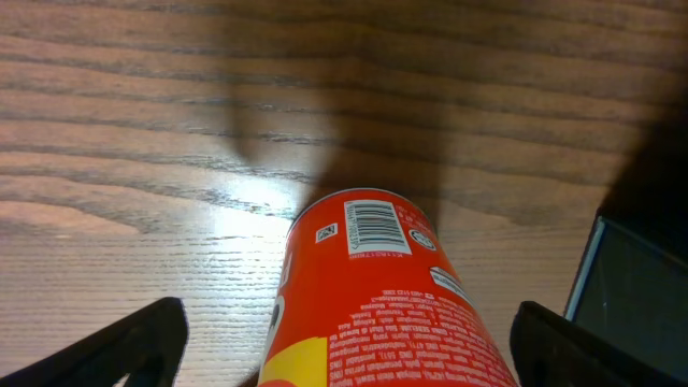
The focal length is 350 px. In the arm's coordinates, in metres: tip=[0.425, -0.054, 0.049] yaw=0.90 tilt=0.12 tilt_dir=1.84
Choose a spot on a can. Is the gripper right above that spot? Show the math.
Can: at (376, 324)
Spot straight below the gripper: (335, 227)
Gap right in the picture ≈ 0.007 m
Gap up in the picture ≈ 0.009 m, ignoring height (the point only appears below the landing spot because of the viewpoint)
Picture right, in the arm's axes = (cos(yaw), sin(yaw)) = (cos(0.90), sin(0.90)) = (0.622, 0.783)
Picture up, in the arm's axes = (-sin(yaw), cos(yaw)) = (-0.783, 0.622)
Move = gap right × picture right + gap up × picture up = 0.007 × (0.622, 0.783) + 0.009 × (-0.783, 0.622) = (-0.003, 0.011) m
New position = tip + move = (0.425, -0.054) + (-0.003, 0.011) = (0.422, -0.043) m
Length of the move = √((-0.003)² + 0.011²) = 0.011 m
Lined up (within 0.02 m)? 0.011 < 0.02, so yes
